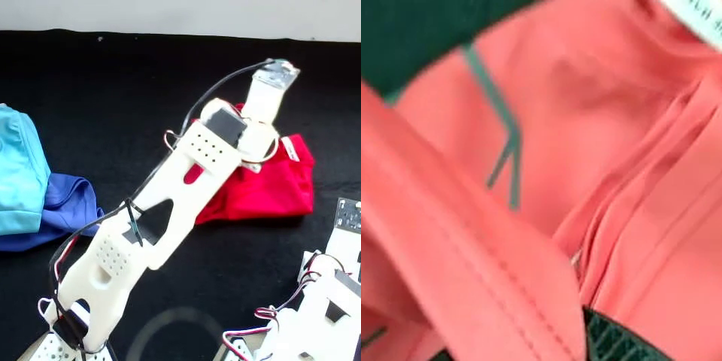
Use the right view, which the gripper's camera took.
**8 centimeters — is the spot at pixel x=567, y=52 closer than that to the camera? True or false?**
false

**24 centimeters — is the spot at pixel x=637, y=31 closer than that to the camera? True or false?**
true

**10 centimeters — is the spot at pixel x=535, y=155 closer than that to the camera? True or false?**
false

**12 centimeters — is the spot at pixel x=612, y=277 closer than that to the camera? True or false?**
false

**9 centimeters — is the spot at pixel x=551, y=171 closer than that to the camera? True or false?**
false

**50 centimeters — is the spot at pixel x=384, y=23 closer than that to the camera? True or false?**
true

